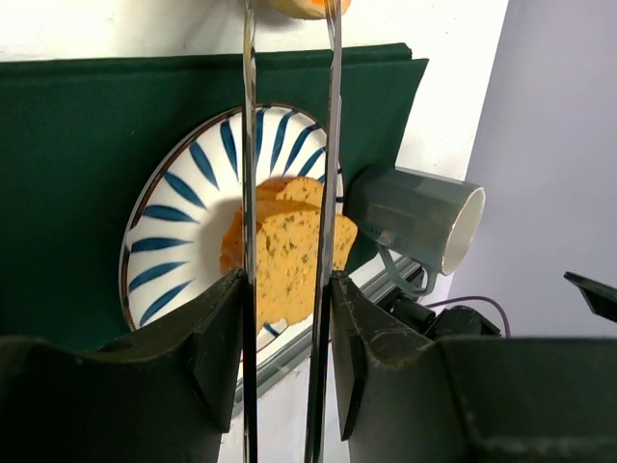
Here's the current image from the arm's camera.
Question: What depth would a depth sensor at the camera report for point column 177, row 285?
Answer: Close to 24.5cm.

Question: Kindly provide the distance between point column 406, row 268 and point column 97, row 28.
Answer: Somewhere around 53.1cm.

Question: does point column 610, row 187 sit closer to the lens than point column 97, row 28 does
Answer yes or no.
Answer: no

Question: I wonder if point column 181, row 71 is further away from the camera than point column 553, row 101. Answer yes or no.
Answer: no

Question: How far off is point column 181, row 71 from point column 553, row 101?
Answer: 62.6cm or so.

Question: Order point column 429, row 168 and point column 406, row 268 by distance to the camera: which is closest?
Answer: Point column 429, row 168, I think.

